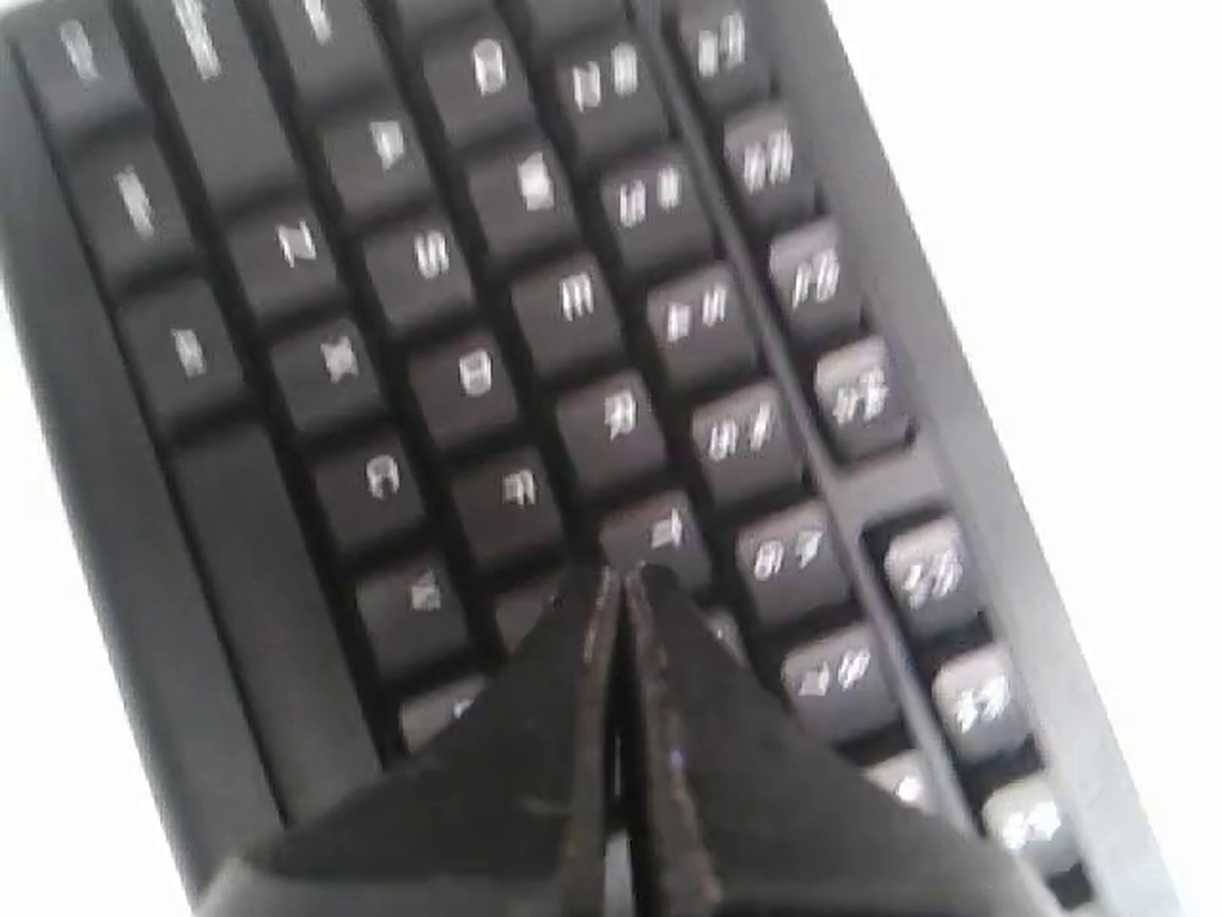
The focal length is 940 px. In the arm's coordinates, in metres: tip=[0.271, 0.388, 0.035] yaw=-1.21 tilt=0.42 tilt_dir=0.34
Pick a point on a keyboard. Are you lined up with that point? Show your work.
Keyboard: pixel (422, 304)
Going straight down, the gripper lands at: (613, 647)
Gap right in the picture: about -0.032 m
Gap up in the picture: about 0.053 m
Picture right, in the arm's axes = (cos(yaw), sin(yaw)) = (cos(-1.21), sin(-1.21)) = (0.353, -0.936)
Picture up, in the arm's axes = (-sin(yaw), cos(yaw)) = (0.936, 0.353)
Move = gap right * picture right + gap up * picture up = -0.032 * (0.353, -0.936) + 0.053 * (0.936, 0.353) = (0.038, 0.049) m
Goal = tip + move = (0.271, 0.388) + (0.038, 0.049) = (0.309, 0.437) m
Length of the move = sqrt(0.038^2 + 0.049^2) = 0.062 m
Lined up (within 0.02 m)? 0.062 >= 0.02, so no
